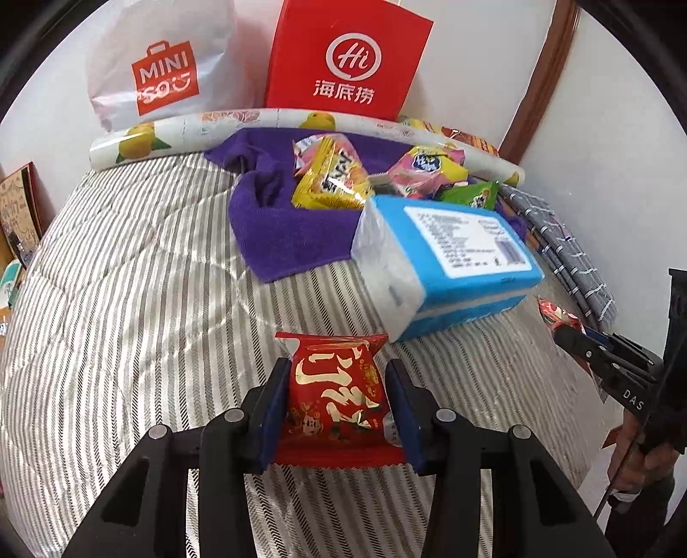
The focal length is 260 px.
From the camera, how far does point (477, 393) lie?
0.165 meters

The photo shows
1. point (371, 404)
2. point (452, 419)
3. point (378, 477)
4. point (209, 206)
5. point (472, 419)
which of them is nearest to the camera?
point (452, 419)

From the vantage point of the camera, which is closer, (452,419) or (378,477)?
(452,419)

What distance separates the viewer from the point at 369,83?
309 millimetres

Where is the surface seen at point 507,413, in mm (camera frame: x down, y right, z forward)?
(88, 129, 159)

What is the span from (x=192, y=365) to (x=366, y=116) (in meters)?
0.431

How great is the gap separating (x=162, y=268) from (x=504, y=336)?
293 millimetres

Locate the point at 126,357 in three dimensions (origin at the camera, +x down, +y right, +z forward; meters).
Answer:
(0.037, -0.132, 0.122)

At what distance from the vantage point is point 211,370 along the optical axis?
0.135 meters

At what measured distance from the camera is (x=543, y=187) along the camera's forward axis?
54.7 cm

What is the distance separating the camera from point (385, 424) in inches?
3.72

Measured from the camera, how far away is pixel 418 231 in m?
0.159

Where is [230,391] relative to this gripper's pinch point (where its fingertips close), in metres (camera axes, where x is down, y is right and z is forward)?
(0.016, -0.060, 0.000)

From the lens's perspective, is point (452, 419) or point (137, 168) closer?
point (452, 419)

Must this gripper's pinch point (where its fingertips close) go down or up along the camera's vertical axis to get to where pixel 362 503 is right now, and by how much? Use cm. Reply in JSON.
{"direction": "down", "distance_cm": 7.4}

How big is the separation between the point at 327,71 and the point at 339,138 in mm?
169

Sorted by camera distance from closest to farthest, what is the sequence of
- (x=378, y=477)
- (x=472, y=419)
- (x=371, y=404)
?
(x=371, y=404)
(x=378, y=477)
(x=472, y=419)

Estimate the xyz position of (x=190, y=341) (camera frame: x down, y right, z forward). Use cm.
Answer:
(2.6, -9.1, 14.2)

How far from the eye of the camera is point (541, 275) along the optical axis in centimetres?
18.7

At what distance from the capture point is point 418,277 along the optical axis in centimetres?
13.8

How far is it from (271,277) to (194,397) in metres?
0.096

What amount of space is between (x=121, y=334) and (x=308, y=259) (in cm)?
14.6

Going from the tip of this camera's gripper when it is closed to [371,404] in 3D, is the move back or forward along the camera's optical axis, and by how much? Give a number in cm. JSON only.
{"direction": "back", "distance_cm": 3.3}

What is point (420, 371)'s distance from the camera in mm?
166

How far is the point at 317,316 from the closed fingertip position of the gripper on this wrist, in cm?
5.2

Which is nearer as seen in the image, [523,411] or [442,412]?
[442,412]

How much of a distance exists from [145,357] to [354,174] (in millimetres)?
212
